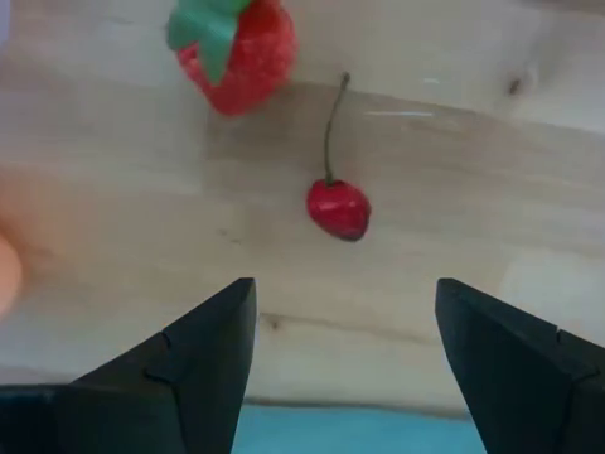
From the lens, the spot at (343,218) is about 0.137 m away.
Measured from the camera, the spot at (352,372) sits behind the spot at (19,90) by 0.043 m.
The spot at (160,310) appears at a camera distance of 0.165 m.
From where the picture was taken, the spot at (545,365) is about 0.064 m away.
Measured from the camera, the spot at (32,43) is 0.127 m away.
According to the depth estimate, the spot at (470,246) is 0.149 m from the camera.
